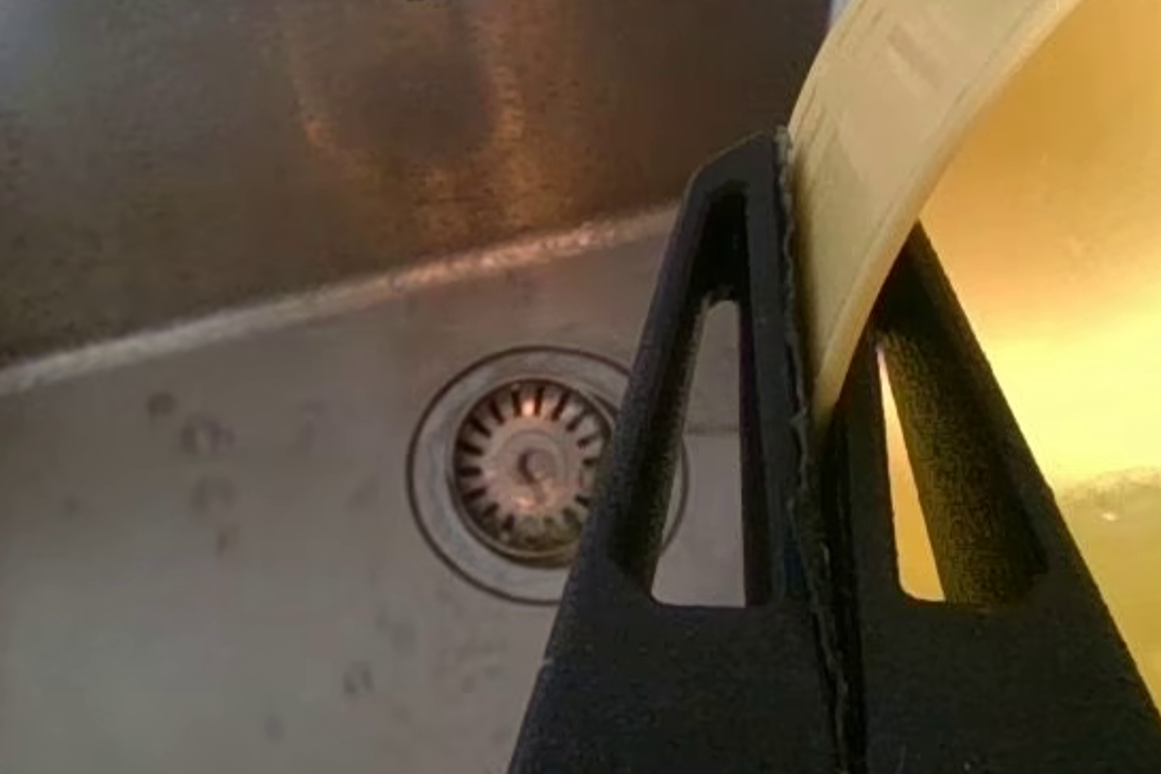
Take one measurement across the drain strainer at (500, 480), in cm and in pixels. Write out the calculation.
True span: about 10.0 cm
Endpoints: (473, 581), (537, 348)
Span in pixels = sqrt((537 - 473)^2 + (581 - 348)^2) = 242 px
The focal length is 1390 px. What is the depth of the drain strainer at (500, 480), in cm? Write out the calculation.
Depth = focal length * true span / span in pixels = 1390 * 10.0 / 242 = 57.4 cm
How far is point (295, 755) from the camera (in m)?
0.495
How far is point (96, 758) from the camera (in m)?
0.484
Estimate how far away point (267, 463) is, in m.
0.546
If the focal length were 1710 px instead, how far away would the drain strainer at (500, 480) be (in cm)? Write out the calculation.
Depth = focal length * true span / span in pixels = 1710 * 10.0 / 242 = 70.7 cm
